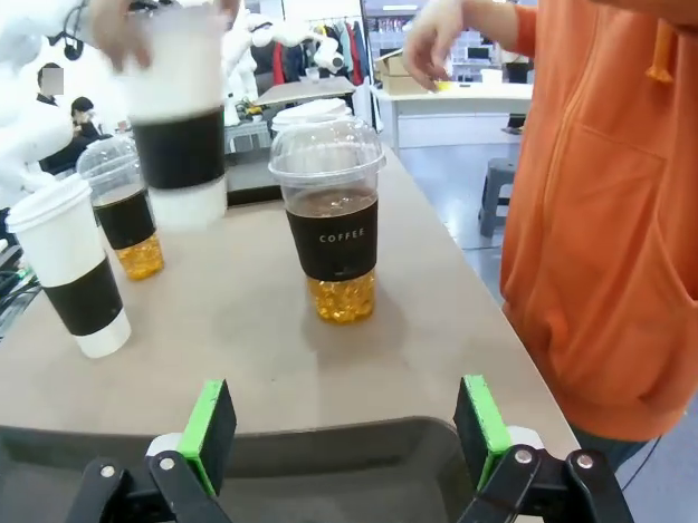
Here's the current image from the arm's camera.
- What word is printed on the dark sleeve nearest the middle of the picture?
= The word printed on the sleeve is "COFFEE".
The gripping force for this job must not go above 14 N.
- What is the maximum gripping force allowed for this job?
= The maximum gripping force allowed is 14 N.
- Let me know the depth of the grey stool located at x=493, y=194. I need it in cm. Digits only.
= 223.7
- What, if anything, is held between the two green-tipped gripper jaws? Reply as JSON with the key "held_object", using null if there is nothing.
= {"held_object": null}
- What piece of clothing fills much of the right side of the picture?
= It is an orange hoodie worn by a person.
